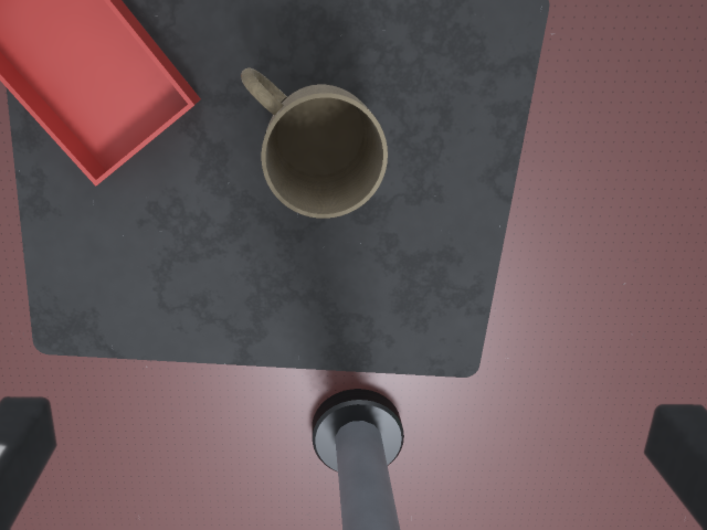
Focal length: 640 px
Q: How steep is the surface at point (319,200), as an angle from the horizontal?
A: 89°
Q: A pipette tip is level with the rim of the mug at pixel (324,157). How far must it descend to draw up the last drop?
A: 9.6 centimetres
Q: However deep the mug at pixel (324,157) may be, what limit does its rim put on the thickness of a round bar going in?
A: 8.1 centimetres
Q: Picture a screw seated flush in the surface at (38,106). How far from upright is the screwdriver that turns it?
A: 89°
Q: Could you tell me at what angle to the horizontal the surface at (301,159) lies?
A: 0°
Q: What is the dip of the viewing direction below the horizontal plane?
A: 68°
